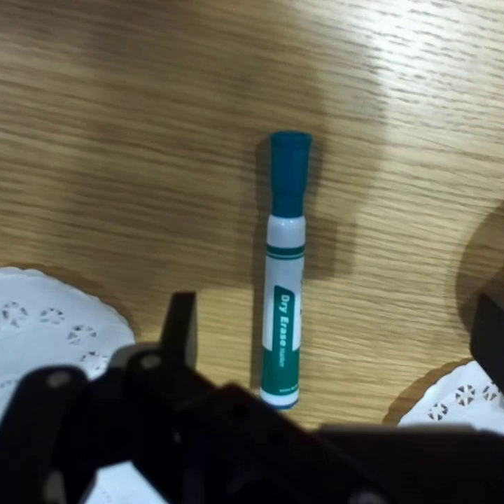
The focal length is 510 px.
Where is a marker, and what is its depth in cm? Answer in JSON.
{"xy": [290, 142], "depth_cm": 20.6}
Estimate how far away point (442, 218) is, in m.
0.236
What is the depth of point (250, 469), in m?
0.080
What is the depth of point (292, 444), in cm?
8.3
